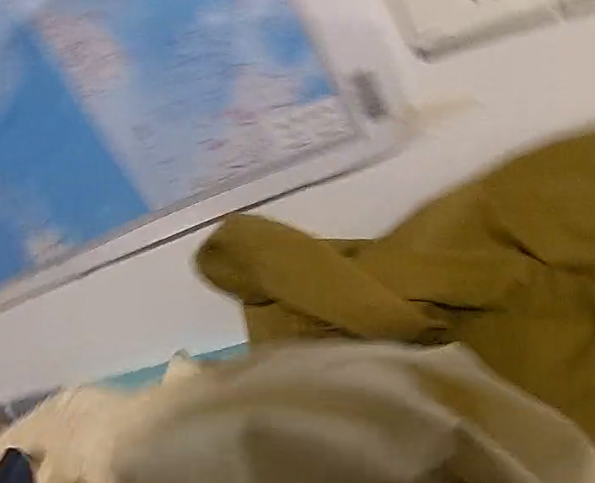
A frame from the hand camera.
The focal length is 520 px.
(1) Need depth of point <448, 267> from the camera. No need to be exact. Say it as you would aloud.
Solution: Twenty-five centimetres.
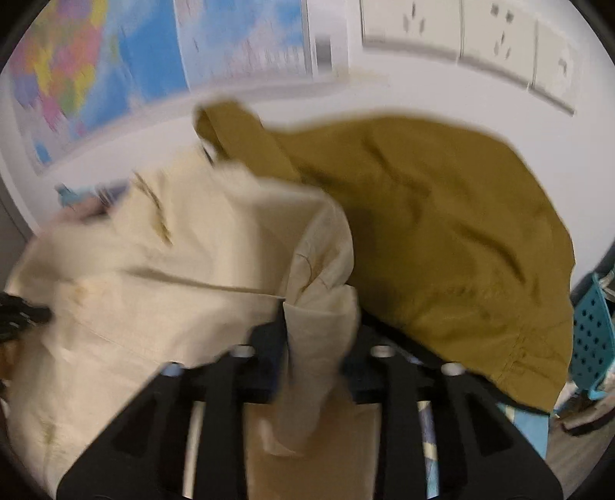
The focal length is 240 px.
(2) Need depth of point <365, 187> from the camera. No need to be exact. Say it as you would aloud.
Solution: Eighteen centimetres.
